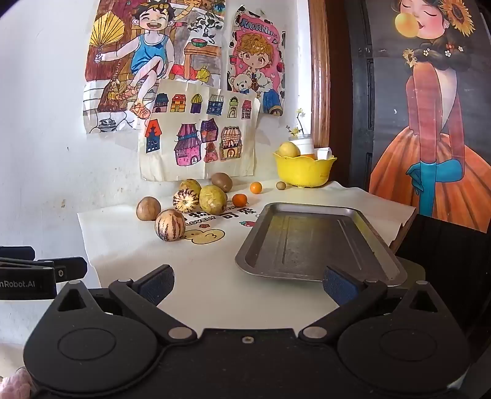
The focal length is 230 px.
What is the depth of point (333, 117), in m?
0.76
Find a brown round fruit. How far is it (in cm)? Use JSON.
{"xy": [148, 208], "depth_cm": 39.9}
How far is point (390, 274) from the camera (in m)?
0.23
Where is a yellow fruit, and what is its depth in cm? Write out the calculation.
Pixel: (288, 149)
Endpoints: (277, 148), (299, 150)
Span in the image = √((299 - 277)² + (150 - 148)²) = 22 px
Physical span ≈ 6.7 cm
Distance from the camera = focal length × physical span / span in the image = 230 × 6.7 / 22 = 70.0 cm
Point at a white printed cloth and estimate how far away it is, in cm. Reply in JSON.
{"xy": [128, 239], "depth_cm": 33.1}
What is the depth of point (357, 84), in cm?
80.0
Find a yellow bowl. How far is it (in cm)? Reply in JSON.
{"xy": [302, 173], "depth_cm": 67.2}
